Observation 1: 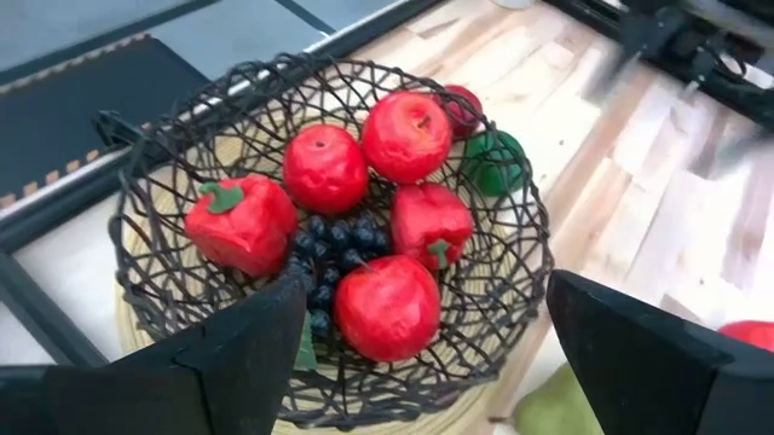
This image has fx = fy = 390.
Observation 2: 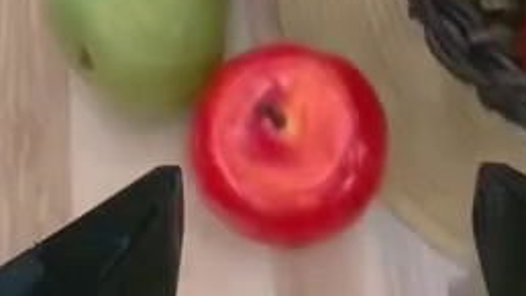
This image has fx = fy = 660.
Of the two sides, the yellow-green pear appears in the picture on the left.
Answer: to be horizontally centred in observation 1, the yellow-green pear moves left.
